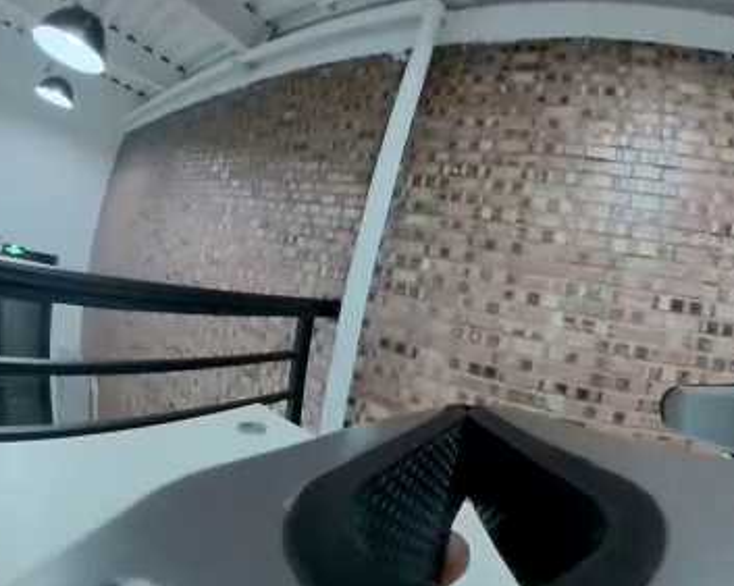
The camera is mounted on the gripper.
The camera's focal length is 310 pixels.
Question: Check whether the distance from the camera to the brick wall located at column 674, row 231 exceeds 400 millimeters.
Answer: Yes

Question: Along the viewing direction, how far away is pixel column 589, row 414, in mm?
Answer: 883 millimeters or so.

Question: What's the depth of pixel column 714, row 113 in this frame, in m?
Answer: It's 0.597 meters away.

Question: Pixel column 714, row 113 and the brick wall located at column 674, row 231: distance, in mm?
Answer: Straight line: 563 millimeters.

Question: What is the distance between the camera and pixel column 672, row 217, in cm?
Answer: Its depth is about 73.2 centimeters.

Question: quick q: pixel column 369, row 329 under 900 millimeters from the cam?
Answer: No

